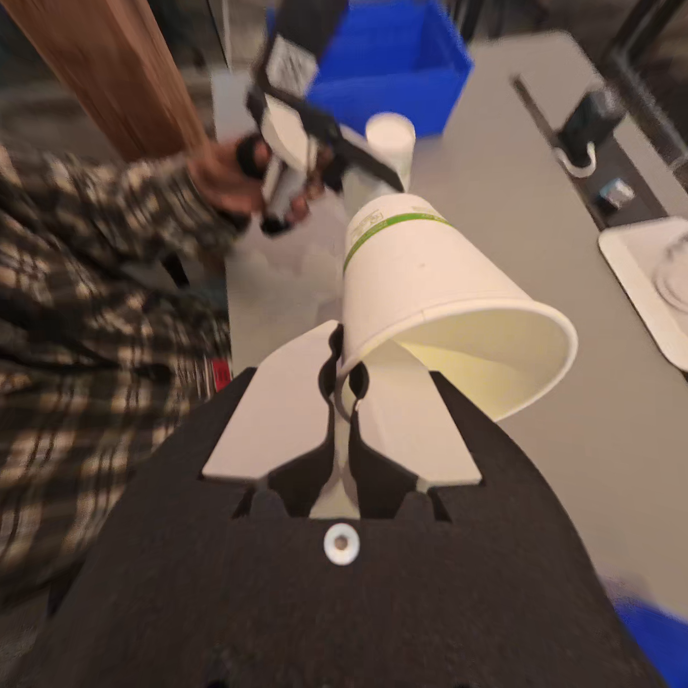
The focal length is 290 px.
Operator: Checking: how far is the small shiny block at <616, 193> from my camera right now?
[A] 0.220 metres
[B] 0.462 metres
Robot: [B] 0.462 metres
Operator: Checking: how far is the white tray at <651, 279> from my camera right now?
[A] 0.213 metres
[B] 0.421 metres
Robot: [B] 0.421 metres
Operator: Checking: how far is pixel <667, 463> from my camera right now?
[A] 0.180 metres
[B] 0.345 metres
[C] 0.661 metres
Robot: [B] 0.345 metres
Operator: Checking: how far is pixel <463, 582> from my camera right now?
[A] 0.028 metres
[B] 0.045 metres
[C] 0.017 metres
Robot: [B] 0.045 metres
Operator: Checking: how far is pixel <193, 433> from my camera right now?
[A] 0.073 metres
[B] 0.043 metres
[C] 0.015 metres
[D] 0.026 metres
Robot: [A] 0.073 metres
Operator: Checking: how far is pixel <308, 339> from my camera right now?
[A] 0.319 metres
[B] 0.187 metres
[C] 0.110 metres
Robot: [C] 0.110 metres
